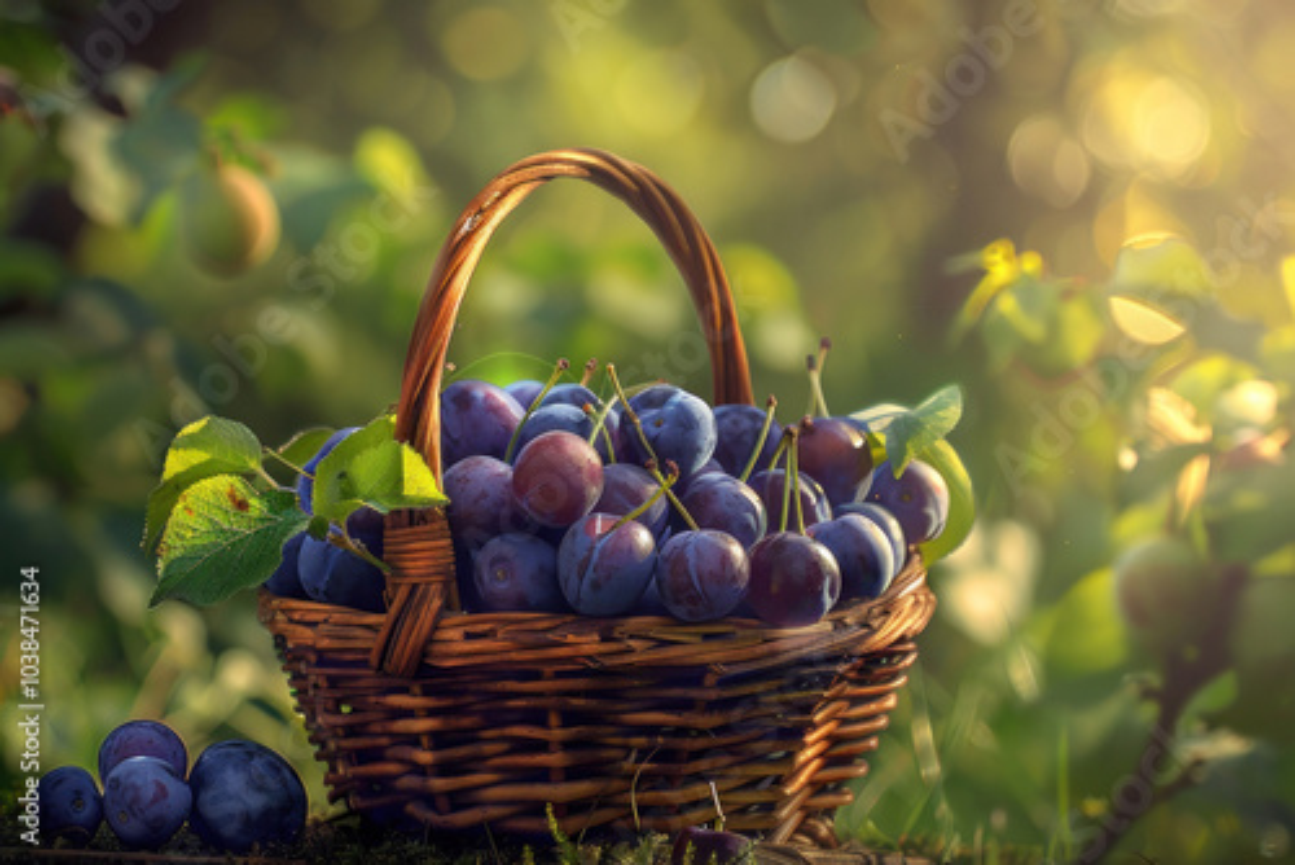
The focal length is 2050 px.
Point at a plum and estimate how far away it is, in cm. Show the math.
Location: (244, 796)
Opposite edges: (192, 773), (304, 824)
Size in pixels = sqrt((304 - 192)^2 + (824 - 773)^2) = 123 px
Actual size: about 5.0 cm
Distance = focal length * actual size / size in pixels = 2050 * 5.0 / 123 = 83.3 cm
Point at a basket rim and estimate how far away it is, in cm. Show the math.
Location: (628, 635)
Opposite edges: (270, 630), (928, 620)
Size in pixels = sqrt((928 - 270)^2 + (630 - 620)^2) = 658 px
Actual size: about 25.8 cm
Distance = focal length * actual size / size in pixels = 2050 * 25.8 / 658 = 80.4 cm
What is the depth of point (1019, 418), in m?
1.095
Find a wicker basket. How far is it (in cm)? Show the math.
Location: (571, 669)
Opposite edges: (400, 400), (767, 840)
Size in pixels = sqrt((767 - 400)^2 + (840 - 400)^2) = 573 px
Actual size: about 23.0 cm
Distance = focal length * actual size / size in pixels = 2050 * 23.0 / 573 = 82.3 cm
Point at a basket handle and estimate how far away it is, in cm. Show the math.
Location: (433, 340)
Opposite edges: (371, 661), (646, 169)
Size in pixels = sqrt((646 - 371)^2 + (661 - 169)^2) = 564 px
Actual size: about 22.8 cm
Distance = focal length * actual size / size in pixels = 2050 * 22.8 / 564 = 82.9 cm
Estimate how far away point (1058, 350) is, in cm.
100.6
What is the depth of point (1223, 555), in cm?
89.9
